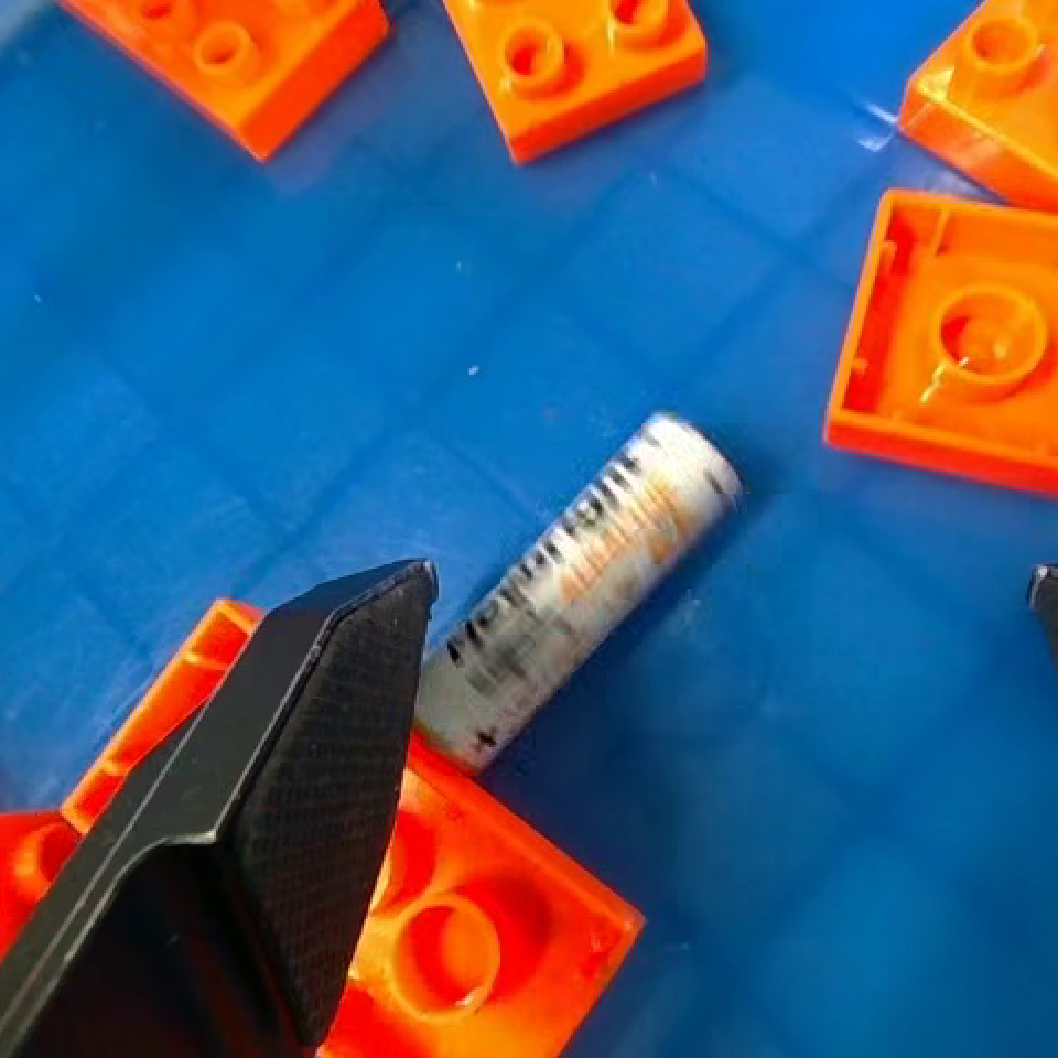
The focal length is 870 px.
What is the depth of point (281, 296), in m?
0.144
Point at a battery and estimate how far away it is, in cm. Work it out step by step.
Location: (578, 589)
Edge pixels: (428, 740), (710, 441)
Size in pixels = sqrt((710 - 428)^2 + (740 - 441)^2) = 411 px
Real size: about 5.1 cm
Distance from the camera = focal length * real size / size in pixels = 870 * 5.1 / 411 = 10.8 cm
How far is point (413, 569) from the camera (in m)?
0.092
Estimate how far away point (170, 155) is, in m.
0.155
